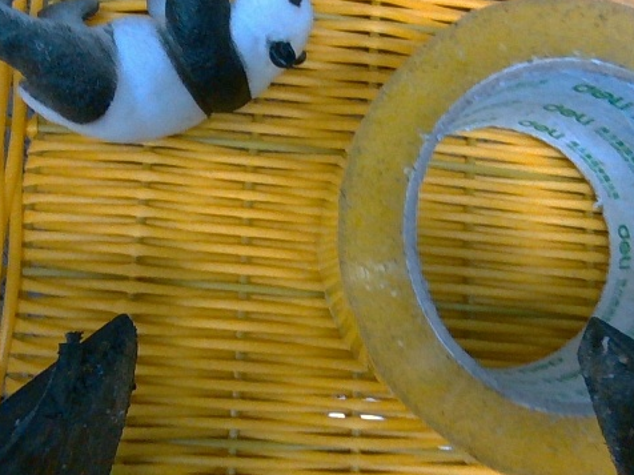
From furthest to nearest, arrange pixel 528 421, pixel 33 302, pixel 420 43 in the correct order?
pixel 420 43 → pixel 33 302 → pixel 528 421

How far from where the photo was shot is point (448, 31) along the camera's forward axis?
0.119 meters

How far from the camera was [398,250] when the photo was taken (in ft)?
0.368

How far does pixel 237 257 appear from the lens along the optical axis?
0.160 metres

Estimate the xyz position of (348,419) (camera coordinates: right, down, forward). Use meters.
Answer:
(0.009, 0.053, 0.155)

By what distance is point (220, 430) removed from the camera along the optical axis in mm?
153

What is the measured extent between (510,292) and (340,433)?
0.219 feet

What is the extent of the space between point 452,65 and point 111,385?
0.310 feet

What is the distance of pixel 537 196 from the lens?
16.8 centimetres

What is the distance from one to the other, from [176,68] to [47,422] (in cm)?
9.2

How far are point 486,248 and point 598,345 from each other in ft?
0.229

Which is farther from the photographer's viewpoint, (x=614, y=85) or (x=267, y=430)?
(x=267, y=430)

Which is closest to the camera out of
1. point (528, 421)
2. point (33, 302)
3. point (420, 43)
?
point (528, 421)

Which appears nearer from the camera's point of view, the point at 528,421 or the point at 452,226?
the point at 528,421

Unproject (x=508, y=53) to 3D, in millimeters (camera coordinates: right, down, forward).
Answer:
(43, -41, 119)

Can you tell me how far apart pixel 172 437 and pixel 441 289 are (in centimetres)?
9.0

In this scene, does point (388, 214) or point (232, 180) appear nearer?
point (388, 214)

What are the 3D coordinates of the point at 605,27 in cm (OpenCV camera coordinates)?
(6.6, -4.8, 12.2)

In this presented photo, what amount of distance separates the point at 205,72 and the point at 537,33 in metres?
0.079

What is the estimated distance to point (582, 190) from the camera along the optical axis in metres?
0.168

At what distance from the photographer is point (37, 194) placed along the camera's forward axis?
0.152 metres

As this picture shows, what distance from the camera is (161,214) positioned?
0.155 meters

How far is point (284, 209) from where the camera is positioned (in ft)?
0.531
